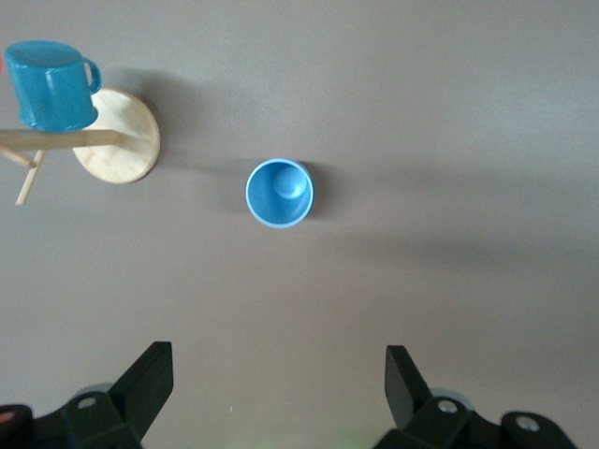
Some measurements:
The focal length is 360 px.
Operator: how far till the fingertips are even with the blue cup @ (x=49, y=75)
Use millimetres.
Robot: 204 millimetres ahead.
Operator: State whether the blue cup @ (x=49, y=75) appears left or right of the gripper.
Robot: Going by the photo, left.
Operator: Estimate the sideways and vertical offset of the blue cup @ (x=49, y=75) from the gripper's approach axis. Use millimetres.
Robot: It's 237 millimetres to the left and 195 millimetres up.
